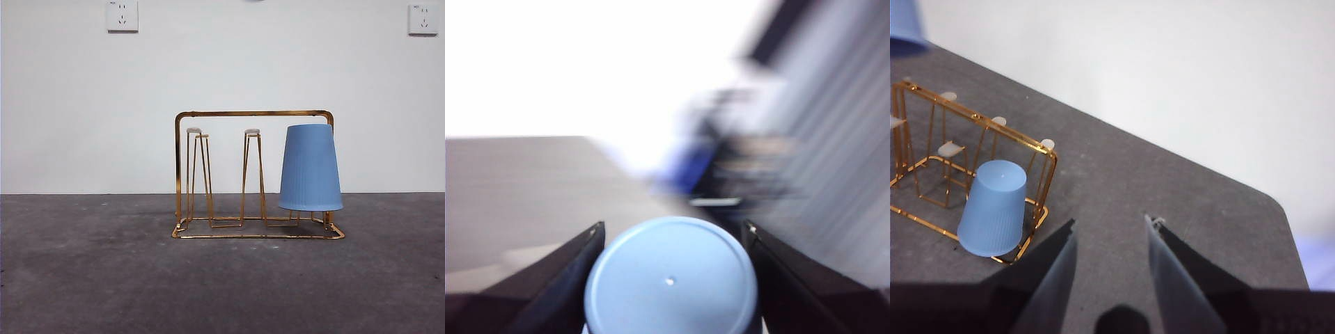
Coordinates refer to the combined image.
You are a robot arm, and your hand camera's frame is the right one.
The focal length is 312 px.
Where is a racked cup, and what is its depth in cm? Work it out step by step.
Location: (995, 209)
Endpoints: (982, 256), (1012, 162)
Size in the image = sqrt((1012 - 982)**2 + (256 - 162)**2) = 99 px
Real size ~ 12.6 cm
Depth = focal length * real size / size in the image = 312 * 12.6 / 99 = 39.7 cm
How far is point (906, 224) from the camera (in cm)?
43.7
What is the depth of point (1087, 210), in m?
0.584
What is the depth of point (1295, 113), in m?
0.745
